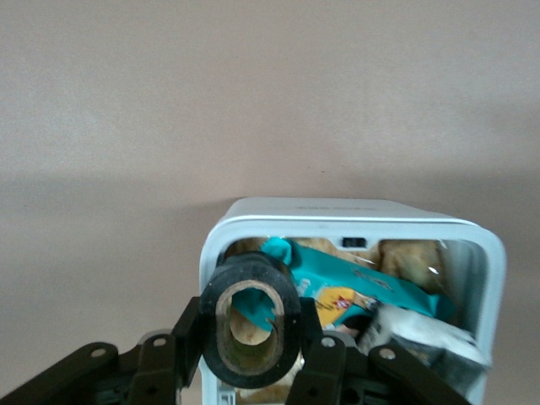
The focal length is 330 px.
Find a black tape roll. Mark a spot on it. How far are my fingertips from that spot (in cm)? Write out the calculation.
Where the fingertips would meet: pixel (252, 329), depth ≈ 16.4 cm
Black tape roll: pixel (245, 366), depth ≈ 14.2 cm
Forward = object depth − fingertip depth = 14.2 − 16.4 = -2.2 cm
Right of the fingertips ≈ -0.2 cm
Down from the fingertips ≈ 0.8 cm
Straight-line distance = √(forward² + right² + down²) = √((-2.2)² + (-0.2)² + 0.8²) = 2.3 cm
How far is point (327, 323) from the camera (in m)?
0.174
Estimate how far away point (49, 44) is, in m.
0.247
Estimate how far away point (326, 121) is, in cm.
26.3
